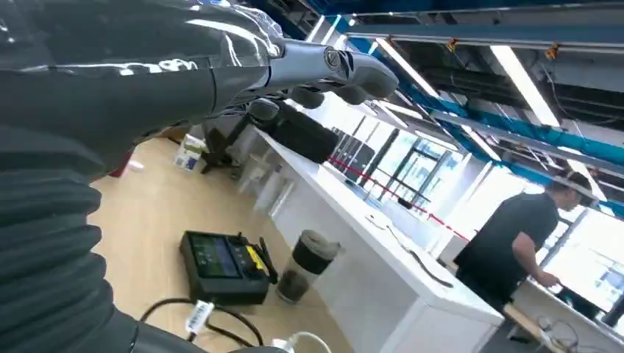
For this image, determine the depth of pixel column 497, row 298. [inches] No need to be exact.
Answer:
around 70 in
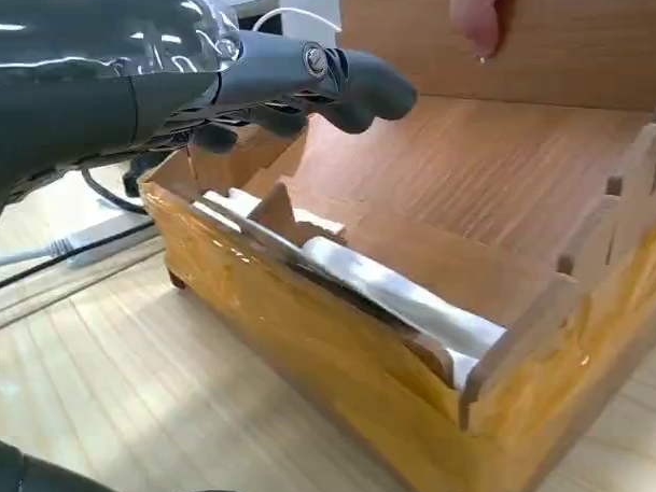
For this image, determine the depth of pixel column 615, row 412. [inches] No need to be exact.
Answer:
around 6 in
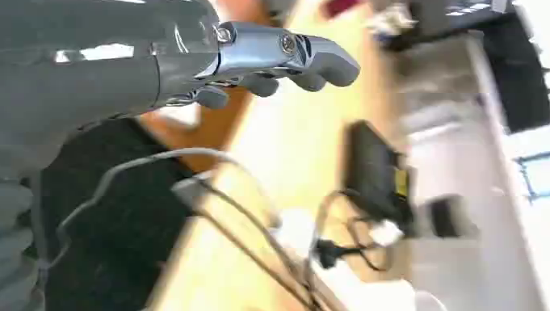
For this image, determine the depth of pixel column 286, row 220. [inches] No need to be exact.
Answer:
around 15 in
